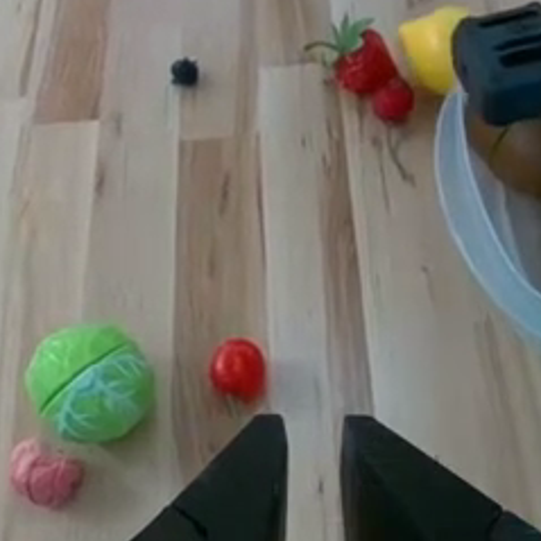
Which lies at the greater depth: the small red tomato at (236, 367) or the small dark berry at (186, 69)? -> The small dark berry.
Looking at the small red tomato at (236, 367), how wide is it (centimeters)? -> Something like 2.4 centimeters.
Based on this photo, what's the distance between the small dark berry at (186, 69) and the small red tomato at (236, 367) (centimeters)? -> Around 18.1 centimeters, point to point.
